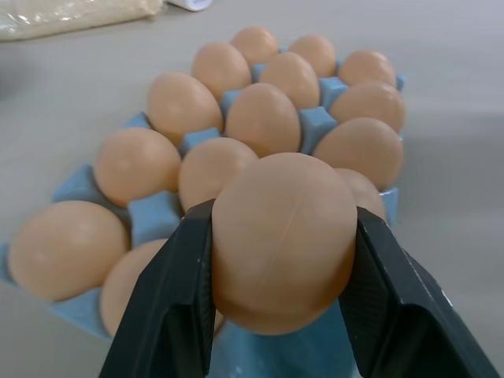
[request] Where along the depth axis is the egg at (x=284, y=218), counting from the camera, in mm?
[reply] About 73 mm.
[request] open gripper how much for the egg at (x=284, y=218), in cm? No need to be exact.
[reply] Roughly 3 cm.
